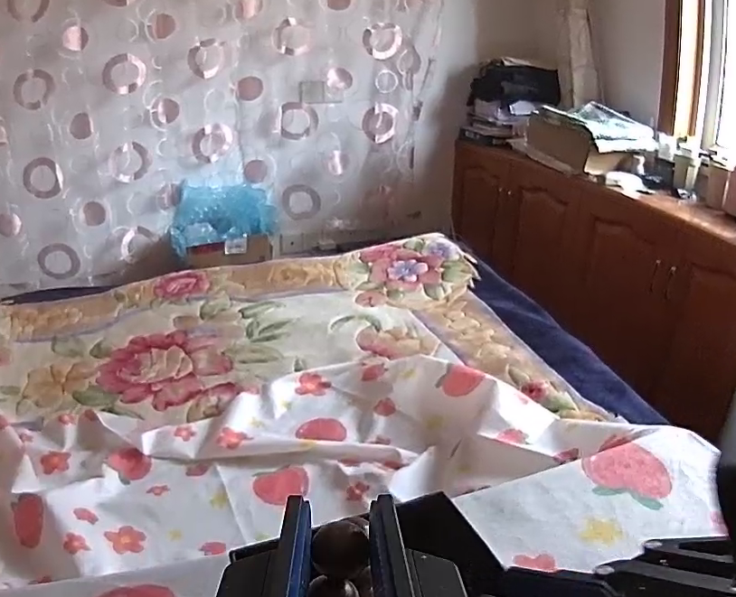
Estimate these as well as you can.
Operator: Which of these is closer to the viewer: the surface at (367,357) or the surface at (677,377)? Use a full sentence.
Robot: Of the surface at (367,357) and the surface at (677,377), the one in front from the camera's view is the surface at (367,357).
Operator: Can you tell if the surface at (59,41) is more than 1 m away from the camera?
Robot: yes
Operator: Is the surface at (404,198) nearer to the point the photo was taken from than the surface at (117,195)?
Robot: no
